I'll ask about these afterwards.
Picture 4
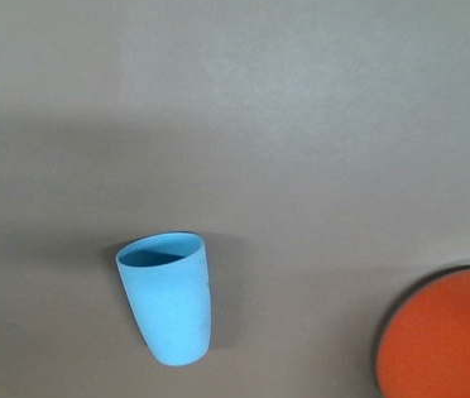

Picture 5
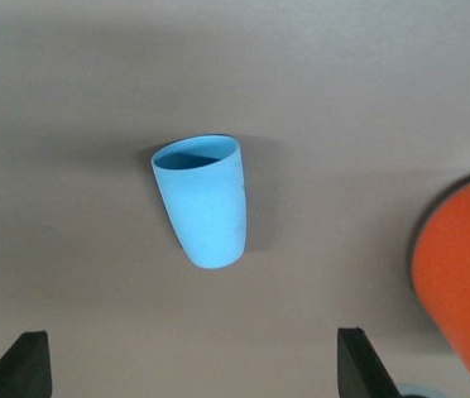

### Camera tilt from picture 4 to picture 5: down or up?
Down.

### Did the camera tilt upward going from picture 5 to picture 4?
Yes.

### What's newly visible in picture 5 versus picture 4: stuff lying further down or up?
Down.

